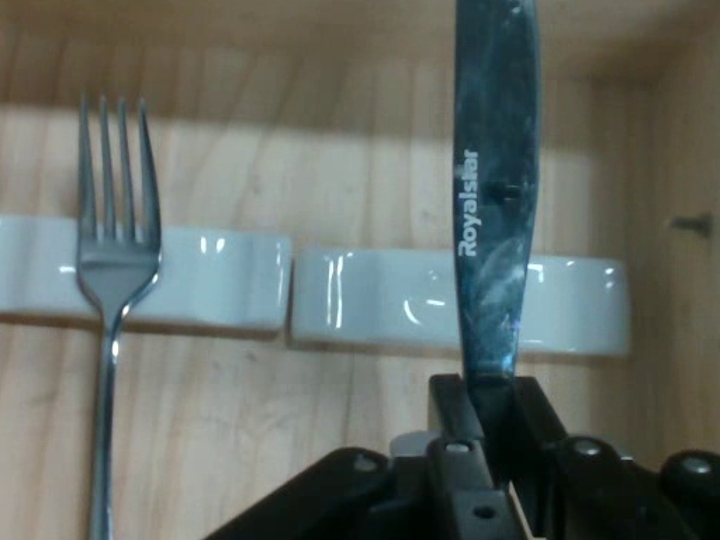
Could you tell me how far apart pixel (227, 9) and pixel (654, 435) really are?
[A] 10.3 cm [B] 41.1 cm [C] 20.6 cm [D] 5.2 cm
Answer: [C]
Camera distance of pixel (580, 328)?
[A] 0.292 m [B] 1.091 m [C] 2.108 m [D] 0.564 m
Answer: [A]
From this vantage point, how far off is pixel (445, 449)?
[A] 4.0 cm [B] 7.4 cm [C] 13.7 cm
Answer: [C]
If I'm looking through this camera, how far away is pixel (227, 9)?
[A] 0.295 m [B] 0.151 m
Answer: [A]
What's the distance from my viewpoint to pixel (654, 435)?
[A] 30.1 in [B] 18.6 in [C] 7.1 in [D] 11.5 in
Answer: [D]
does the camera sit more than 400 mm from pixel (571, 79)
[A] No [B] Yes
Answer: [A]
